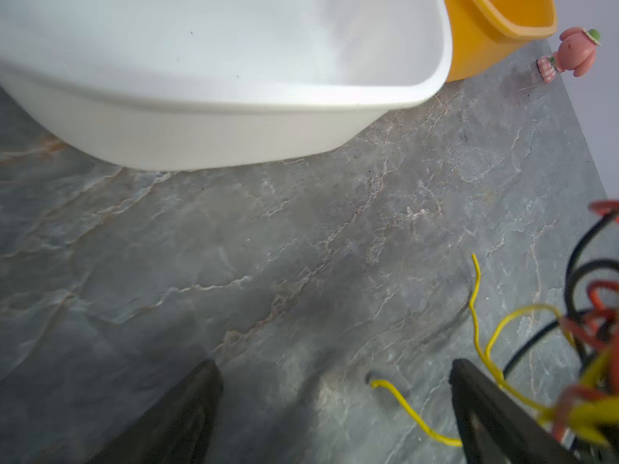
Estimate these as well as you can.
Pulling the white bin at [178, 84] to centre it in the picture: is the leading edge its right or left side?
right
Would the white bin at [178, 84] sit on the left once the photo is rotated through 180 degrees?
no
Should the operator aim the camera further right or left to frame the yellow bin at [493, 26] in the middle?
right
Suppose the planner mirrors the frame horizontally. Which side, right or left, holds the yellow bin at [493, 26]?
left
